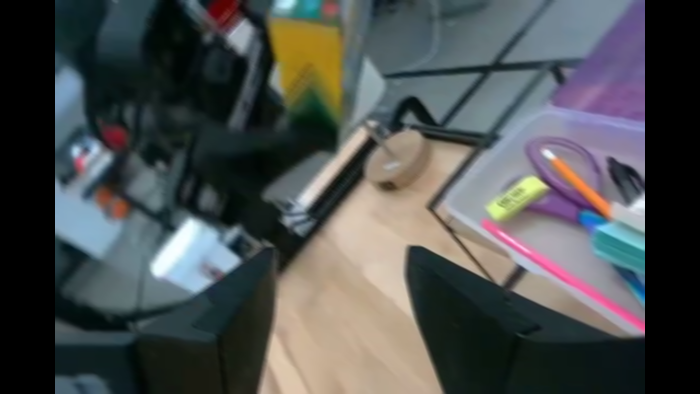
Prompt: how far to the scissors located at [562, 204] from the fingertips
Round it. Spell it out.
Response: Twenty-six centimetres

